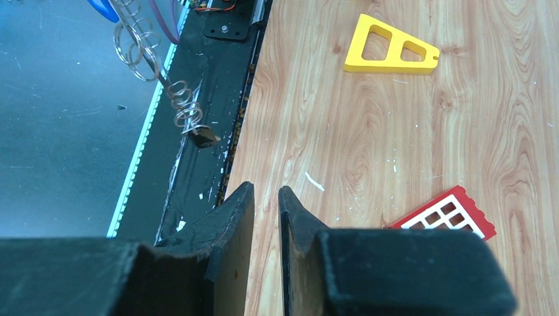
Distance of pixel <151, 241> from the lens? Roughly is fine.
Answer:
0.35 m
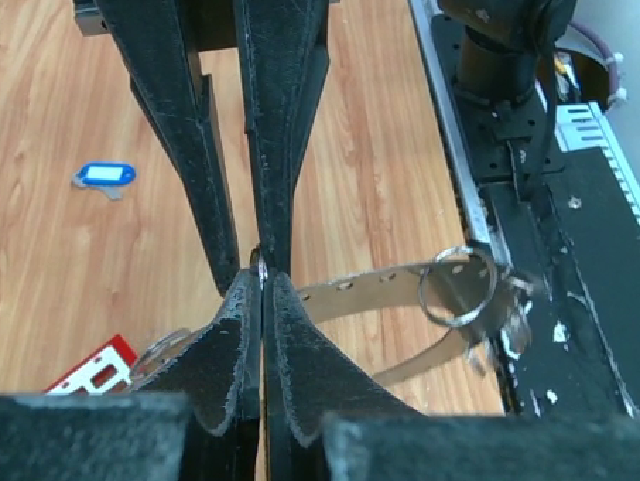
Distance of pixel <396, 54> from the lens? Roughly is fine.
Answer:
0.57 m
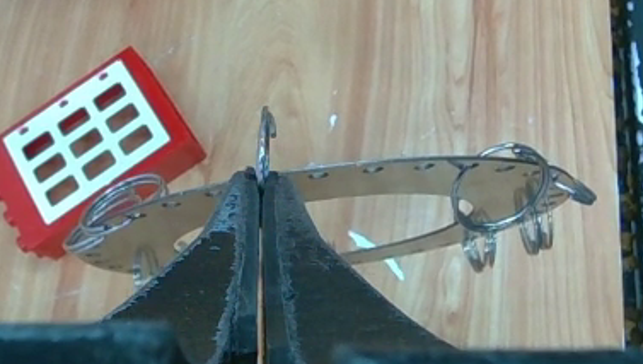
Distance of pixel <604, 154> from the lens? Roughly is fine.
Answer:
0.36 m
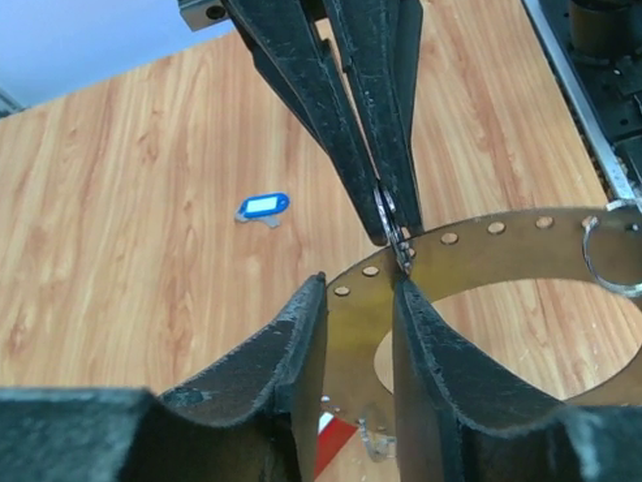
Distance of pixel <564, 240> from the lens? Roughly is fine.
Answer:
0.14 m
